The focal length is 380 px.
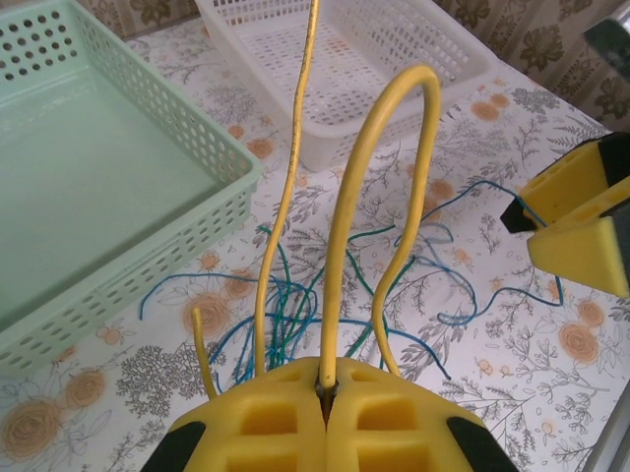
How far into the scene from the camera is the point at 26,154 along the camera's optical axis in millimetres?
402

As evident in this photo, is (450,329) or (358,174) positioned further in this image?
(450,329)

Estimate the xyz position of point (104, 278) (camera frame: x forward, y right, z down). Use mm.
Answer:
(263, -148, 29)

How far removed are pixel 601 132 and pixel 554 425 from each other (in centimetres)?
44.0

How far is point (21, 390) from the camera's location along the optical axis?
293 mm

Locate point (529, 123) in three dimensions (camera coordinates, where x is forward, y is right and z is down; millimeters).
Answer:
(543, 301, -162)

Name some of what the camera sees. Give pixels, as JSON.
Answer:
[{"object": "yellow cable", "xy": [338, 246]}]

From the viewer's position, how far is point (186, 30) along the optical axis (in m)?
0.552

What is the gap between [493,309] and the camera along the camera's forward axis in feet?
1.254

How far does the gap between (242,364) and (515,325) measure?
26.4cm

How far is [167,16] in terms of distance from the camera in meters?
0.576

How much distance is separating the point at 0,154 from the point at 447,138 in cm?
51.7

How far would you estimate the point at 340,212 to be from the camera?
70mm

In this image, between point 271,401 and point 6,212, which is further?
point 6,212

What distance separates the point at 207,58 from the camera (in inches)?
20.71

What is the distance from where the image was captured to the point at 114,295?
0.999 ft

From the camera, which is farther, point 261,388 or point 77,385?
point 77,385

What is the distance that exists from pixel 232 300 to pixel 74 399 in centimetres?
14.2
